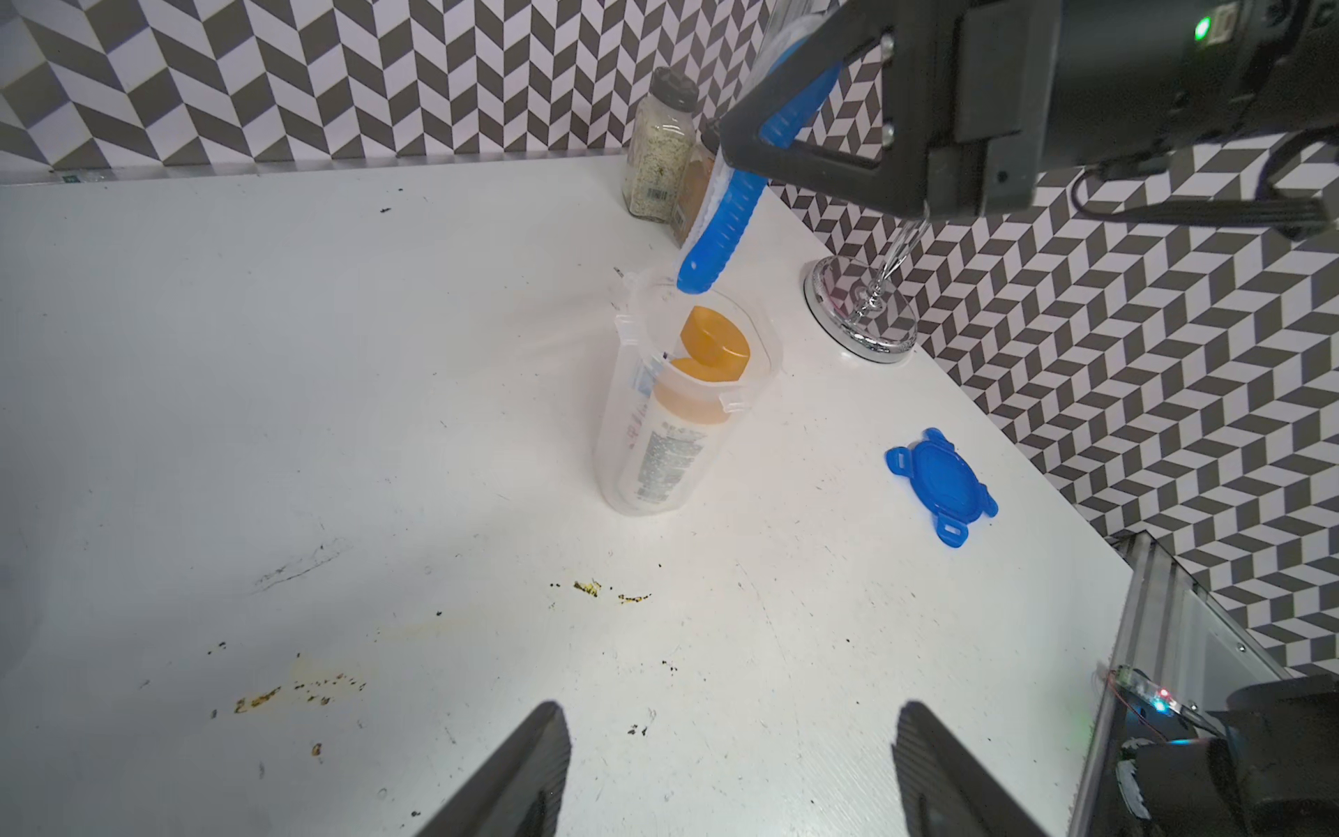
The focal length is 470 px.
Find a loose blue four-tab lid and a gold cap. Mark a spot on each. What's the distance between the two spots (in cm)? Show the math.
Loose blue four-tab lid: at (940, 483), depth ≈ 45.2 cm
Gold cap: at (713, 351), depth ≈ 24.4 cm
Gap across the image ≈ 23.1 cm
Depth gap = 45.2 - 24.4 = 20.8 cm
Total distance = √(gap across the image² + depth gap²) = √(23.1² + 20.8²) = 31.1 cm
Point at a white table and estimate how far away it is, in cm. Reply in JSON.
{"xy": [290, 363], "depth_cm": 28.2}
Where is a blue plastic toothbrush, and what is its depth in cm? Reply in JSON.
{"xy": [720, 232], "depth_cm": 20.6}
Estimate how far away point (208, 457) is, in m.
0.24
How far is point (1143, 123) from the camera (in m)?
0.13
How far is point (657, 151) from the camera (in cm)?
44.5
